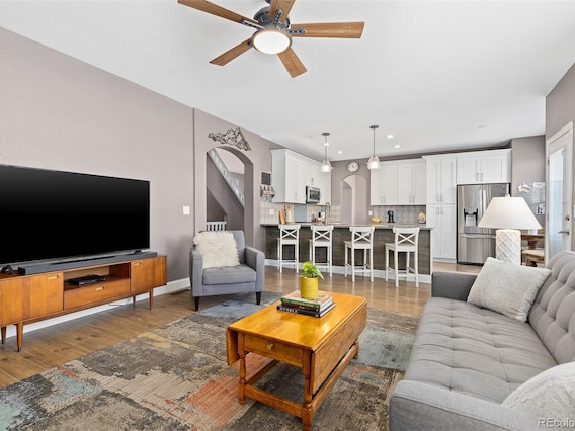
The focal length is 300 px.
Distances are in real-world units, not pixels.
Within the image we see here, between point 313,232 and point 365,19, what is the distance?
355 centimetres

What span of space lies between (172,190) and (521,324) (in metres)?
4.02

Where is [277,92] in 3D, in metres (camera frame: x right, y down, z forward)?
(-0.13, -1.62, 4.03)

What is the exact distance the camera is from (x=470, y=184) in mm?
6950

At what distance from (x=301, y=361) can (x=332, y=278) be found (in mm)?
3696

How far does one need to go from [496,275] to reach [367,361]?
1.13 m

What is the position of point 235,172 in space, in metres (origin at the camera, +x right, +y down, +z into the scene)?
(-1.73, -1.42, 10.05)

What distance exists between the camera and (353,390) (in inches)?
76.5

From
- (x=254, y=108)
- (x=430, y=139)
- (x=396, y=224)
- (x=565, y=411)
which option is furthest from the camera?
(x=396, y=224)

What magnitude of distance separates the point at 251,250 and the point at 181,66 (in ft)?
7.61

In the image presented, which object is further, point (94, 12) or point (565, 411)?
point (94, 12)

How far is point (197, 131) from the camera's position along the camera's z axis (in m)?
4.71

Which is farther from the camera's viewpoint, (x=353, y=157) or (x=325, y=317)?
(x=353, y=157)

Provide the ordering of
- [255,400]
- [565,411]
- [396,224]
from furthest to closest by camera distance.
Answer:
[396,224], [255,400], [565,411]

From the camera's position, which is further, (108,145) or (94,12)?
(108,145)

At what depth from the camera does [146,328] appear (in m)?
2.95

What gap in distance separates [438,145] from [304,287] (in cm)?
621

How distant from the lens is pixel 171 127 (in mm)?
4269

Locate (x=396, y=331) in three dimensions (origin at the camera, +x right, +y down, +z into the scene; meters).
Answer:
(1.03, 1.10, 2.93)

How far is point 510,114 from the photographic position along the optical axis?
4.94m

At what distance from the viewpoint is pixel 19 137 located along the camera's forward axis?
275 cm

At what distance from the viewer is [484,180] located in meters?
6.86

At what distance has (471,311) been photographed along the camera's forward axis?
219 cm
